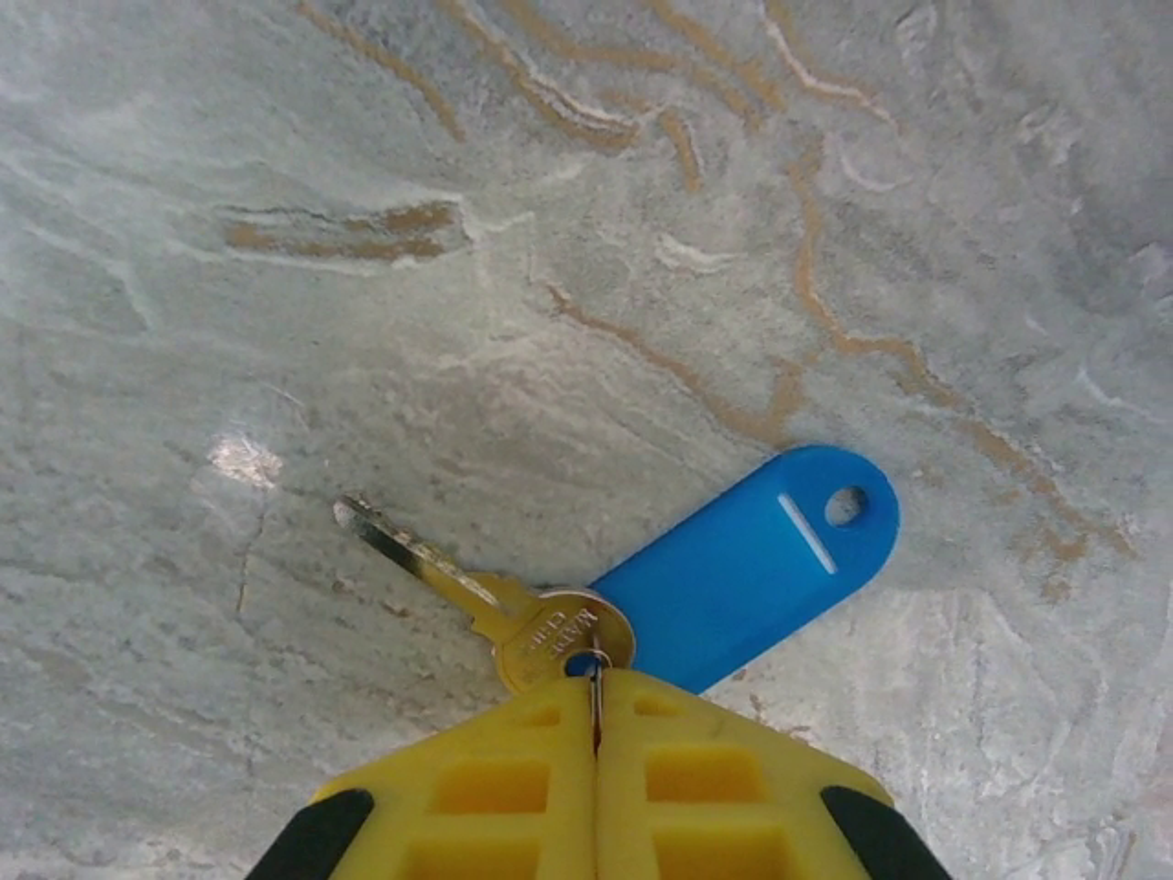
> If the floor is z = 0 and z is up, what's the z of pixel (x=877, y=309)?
Approximately 0.0 centimetres
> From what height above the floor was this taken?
Approximately 7.9 centimetres
